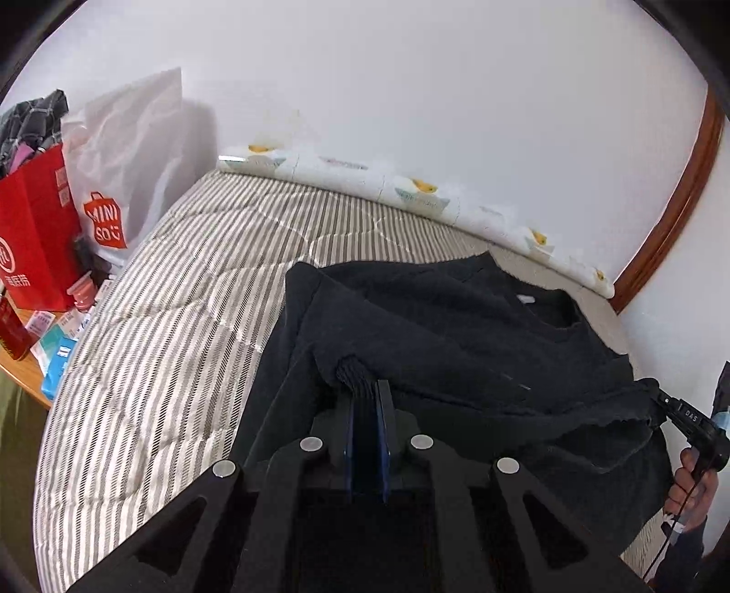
Could you check which is nearer to the camera, the bed at pixel x=150, y=319 or the point at x=216, y=449?
=> The point at x=216, y=449.
Taking depth into account, what's the distance between the point at x=332, y=491 and the point at x=312, y=97 in centimetres?
=> About 42.8 cm.
The printed bolster at pixel x=410, y=191: more than 24 cm from the lens or not? Yes or no?
=> Yes.
Is the point at x=263, y=479 farther from the camera than the point at x=357, y=279, or is it the other way around?
=> The point at x=357, y=279.
